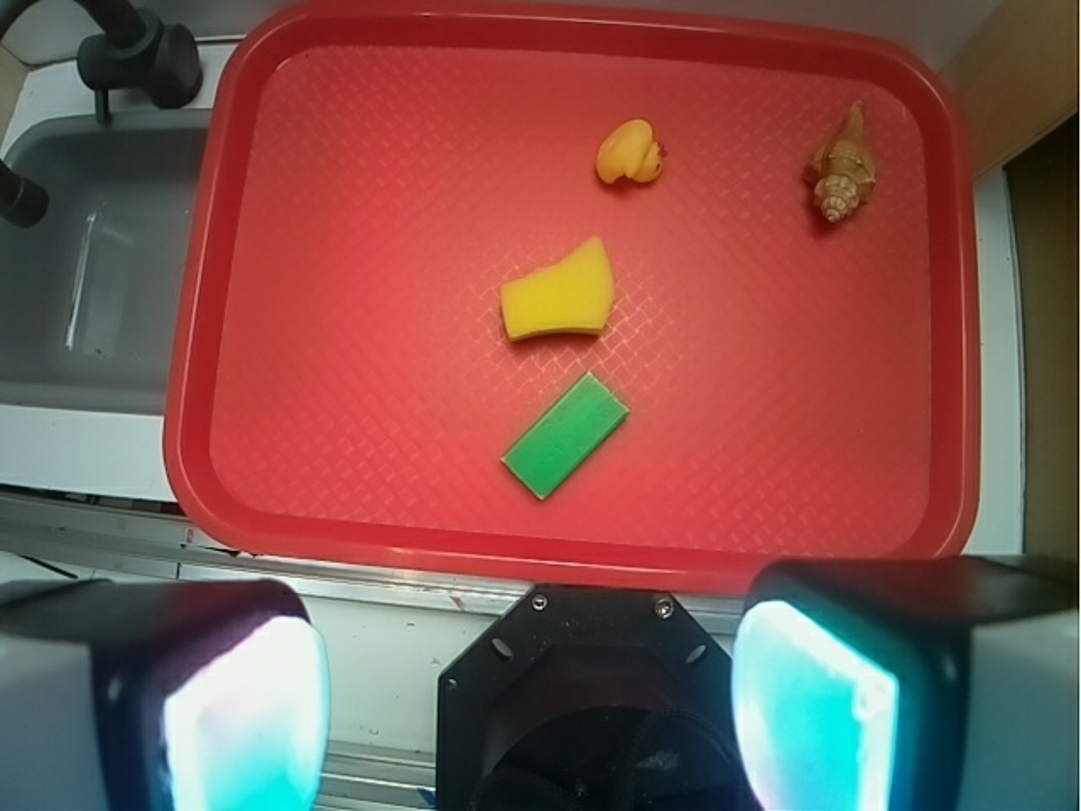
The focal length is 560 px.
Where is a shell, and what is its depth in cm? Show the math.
Pixel: (840, 171)
Endpoints: (809, 169), (872, 157)
Span in pixels = √((872 − 809)² + (169 − 157)²) = 64 px
Physical span ≈ 3.0 cm
Depth = focal length × physical span / span in pixels = 560 × 3.0 / 64 = 26.2 cm
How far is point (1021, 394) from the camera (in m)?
0.287
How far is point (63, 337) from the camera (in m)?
0.301
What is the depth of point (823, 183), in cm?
27.5
